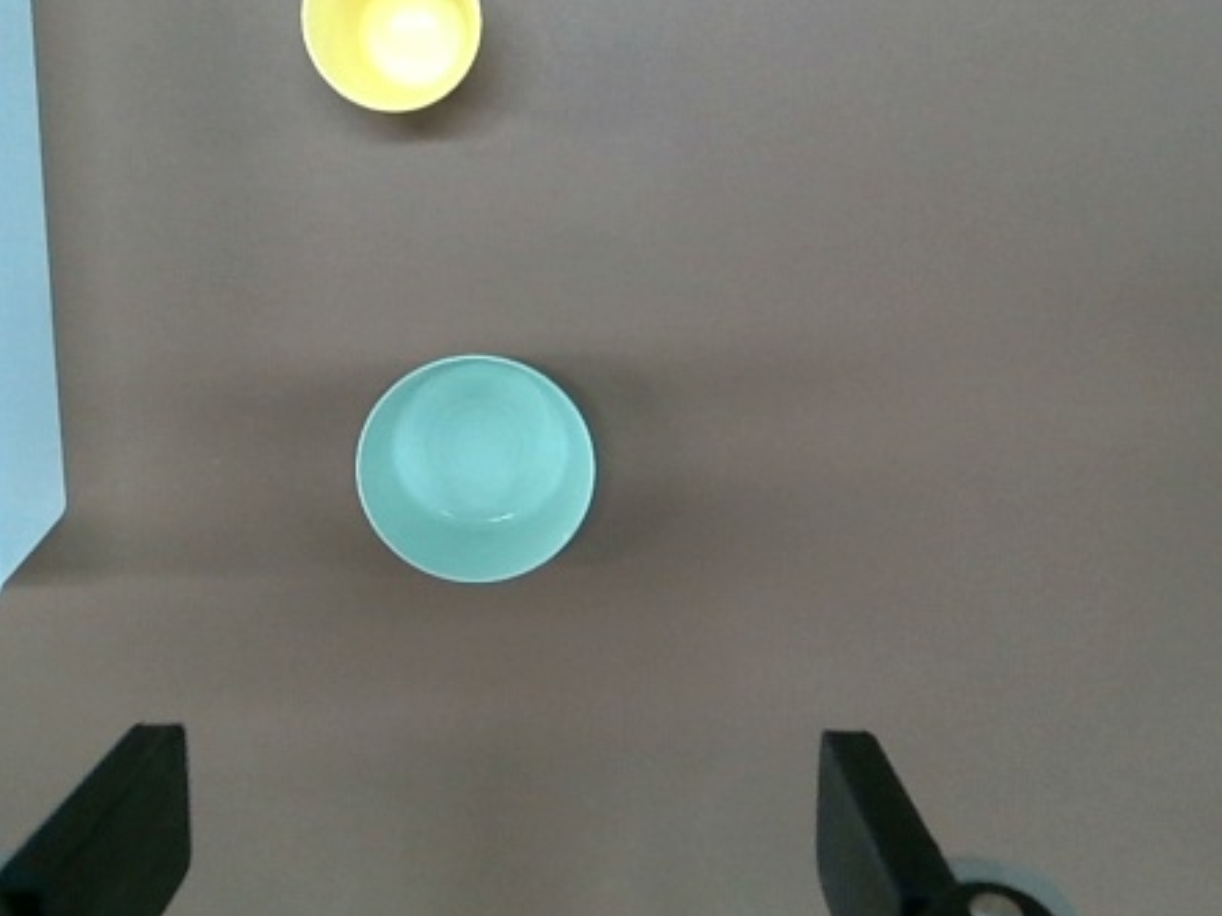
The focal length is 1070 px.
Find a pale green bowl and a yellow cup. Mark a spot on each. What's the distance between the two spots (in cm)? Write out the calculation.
Pale green bowl: pixel (475, 470), depth ≈ 57.6 cm
Yellow cup: pixel (393, 20), depth ≈ 52.9 cm
Gap in the image plane ≈ 23.1 cm
Depth gap = 57.6 − 52.9 = 4.7 cm
Straight-line distance = √(gap in the image plane² + depth gap²) = √(23.1² + 4.7²) = 23.6 cm
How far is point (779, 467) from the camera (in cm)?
58.8
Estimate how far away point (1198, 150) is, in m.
0.559
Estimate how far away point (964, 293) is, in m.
0.571
